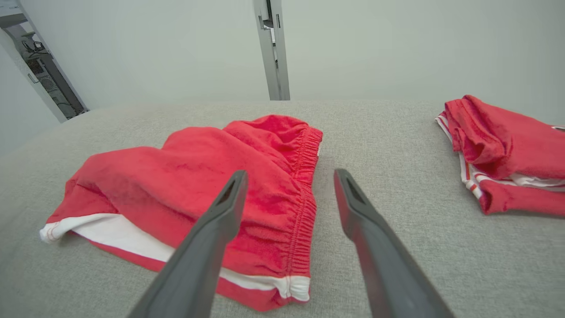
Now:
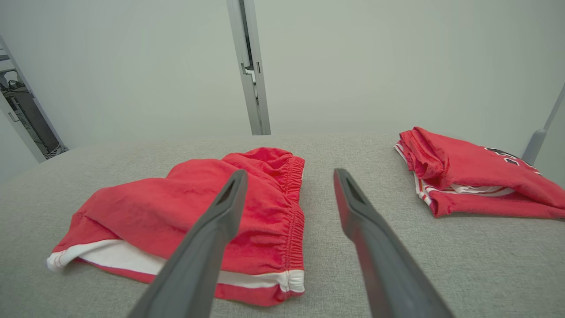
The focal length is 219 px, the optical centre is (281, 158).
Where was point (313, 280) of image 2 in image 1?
[322, 281]
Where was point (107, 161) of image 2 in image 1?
[115, 125]
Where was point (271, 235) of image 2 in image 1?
[272, 229]
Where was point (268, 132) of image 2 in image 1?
[287, 97]
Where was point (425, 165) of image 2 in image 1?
[480, 146]
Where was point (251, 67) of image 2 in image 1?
[270, 20]
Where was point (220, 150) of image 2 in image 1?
[229, 117]
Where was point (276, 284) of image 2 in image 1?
[274, 288]
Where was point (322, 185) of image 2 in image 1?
[343, 163]
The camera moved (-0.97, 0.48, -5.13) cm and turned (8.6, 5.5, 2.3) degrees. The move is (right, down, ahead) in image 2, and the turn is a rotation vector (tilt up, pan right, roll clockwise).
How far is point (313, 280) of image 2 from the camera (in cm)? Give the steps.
Same point in image 1: (322, 281)
Lens distortion: small
Without the rotation = (322, 281) rotated by (-8.6, -5.5, -2.3) degrees = (310, 325)
Parallax in y = 325 - 280 = 45 px
Pixels from centre = 325 - 158 = 167 px
Depth = (focal length * move down - pixels from centre * move ahead) / parallax = (219 * 0.48 - 167 * (-5.13)) / 45 = (105.12 - (-856.71)) / 45 = 961.83 / 45 = 21.4 cm
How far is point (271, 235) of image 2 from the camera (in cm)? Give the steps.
Same point in image 1: (272, 229)
Lens distortion: small
Without the rotation = (272, 229) rotated by (-8.6, -5.5, -2.3) degrees = (253, 269)
Parallax in y = 269 - 235 = 34 px
Pixels from centre = 269 - 158 = 111 px
Depth = (focal length * move down - pixels from centre * move ahead) / parallax = (219 * 0.48 - 111 * (-5.13)) / 34 = (105.12 - (-569.43)) / 34 = 674.55 / 34 = 19.8 cm
